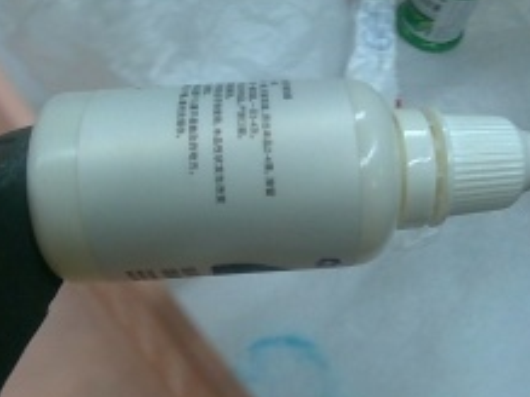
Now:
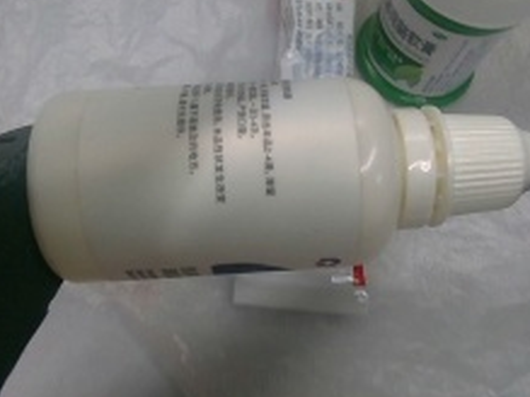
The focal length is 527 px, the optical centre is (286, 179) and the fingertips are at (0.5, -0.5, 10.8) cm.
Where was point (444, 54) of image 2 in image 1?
[445, 12]
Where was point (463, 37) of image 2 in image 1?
[455, 0]
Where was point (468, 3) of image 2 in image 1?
out of view
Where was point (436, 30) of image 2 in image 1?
out of view
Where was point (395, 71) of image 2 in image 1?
[419, 25]
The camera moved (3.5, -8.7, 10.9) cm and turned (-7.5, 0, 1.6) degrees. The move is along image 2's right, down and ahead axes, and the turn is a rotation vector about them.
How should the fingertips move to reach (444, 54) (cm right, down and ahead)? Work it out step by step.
Match in image 1: (445, 12)
Lens distortion: small
With the camera's turn undone = (445, 12) rotated by (7.5, 0, -1.6) degrees = (447, -72)
Disparity in y = -72 − 54 = -126 px
Pixels from centre = -72 − 179 = -251 px
Depth = (focal length × move down − pixels from centre × move ahead) ÷ disparity = (527 × (-8.7) − (-251) × 10.9) ÷ (-126) = (-4584.9 − (-2735.9)) ÷ (-126) = -1849 ÷ (-126) = 14.7 cm
Right of the camera = (x − centre x) × depth ÷ focal length = (444 − 286) × 14.7 ÷ 527 = 4.4 cm
Down from the camera = (y − centre y) × depth ÷ focal length = (54 − 179) × 14.7 ÷ 527 = -3.5 cm
From the fingertips = (right, down, depth) − fingertips = (4.4, -3.5, 14.7) − (0.5, -0.5, 10.8) = (3.9, -3.0, 3.9) cm
Between the fingers? no
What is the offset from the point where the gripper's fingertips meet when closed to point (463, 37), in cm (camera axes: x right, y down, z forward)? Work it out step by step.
Match in image 1: (455, 0)
Lens distortion: small
With the camera's turn undone = (455, 0) rotated by (7.5, 0, -1.6) degrees = (458, -86)
Disparity in y = -86 − 37 = -123 px
Pixels from centre = -86 − 179 = -265 px
Depth = (focal length × move down − pixels from centre × move ahead) ÷ disparity = (527 × (-8.7) − (-265) × 10.9) ÷ (-123) = (-4584.9 − (-2888.5)) ÷ (-123) = -1696.4 ÷ (-123) = 13.8 cm
Right of the camera = (x − centre x) × depth ÷ focal length = (463 − 286) × 13.8 ÷ 527 = 4.6 cm
Down from the camera = (y − centre y) × depth ÷ focal length = (37 − 179) × 13.8 ÷ 527 = -3.7 cm
From the fingertips = (right, down, depth) − fingertips = (4.6, -3.7, 13.8) − (0.5, -0.5, 10.8) = (4.1, -3.2, 3.0) cm
Between the fingers? no
